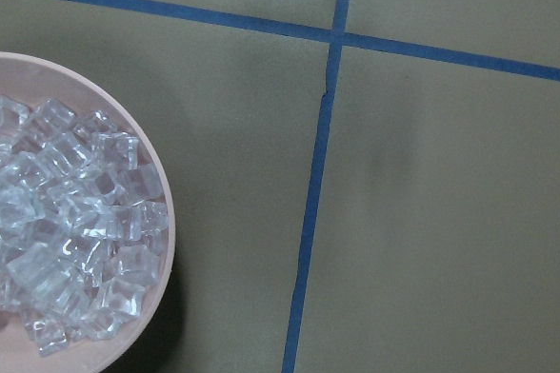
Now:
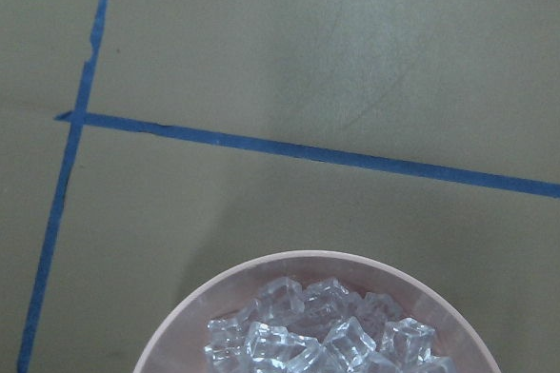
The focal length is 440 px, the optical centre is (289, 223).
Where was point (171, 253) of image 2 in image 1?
out of view
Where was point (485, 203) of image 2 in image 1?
[223, 40]
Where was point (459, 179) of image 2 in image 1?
[199, 17]
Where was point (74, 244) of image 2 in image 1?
out of view
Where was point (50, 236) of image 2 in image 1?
out of view
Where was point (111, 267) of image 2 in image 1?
out of view
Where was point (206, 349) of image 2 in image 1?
out of view
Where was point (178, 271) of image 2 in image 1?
out of view
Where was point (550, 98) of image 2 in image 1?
out of view
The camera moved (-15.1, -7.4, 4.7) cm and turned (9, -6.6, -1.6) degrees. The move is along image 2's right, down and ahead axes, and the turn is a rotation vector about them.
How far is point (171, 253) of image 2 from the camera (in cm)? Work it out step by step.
Match in image 1: out of view, so can't triangulate
Depth by eye ≈ 33.4 cm
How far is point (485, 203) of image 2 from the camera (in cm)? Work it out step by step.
Match in image 1: (223, 40)
Lens distortion: small
Corrected for the turn = (223, 40) rotated by (-9, 6.6, 1.6) degrees = (280, 117)
Parallax in x = 280 - 485 = -205 px
Pixels from centre = 280 - 289 = -9 px
Depth = (focal length * move right - pixels from centre * move ahead) / parallax = (440 * (-15.1) - (-9) * 4.7) / (-205) = (-6644 - (-42.3)) / (-205) = -6601.7 / (-205) = 32.2 cm
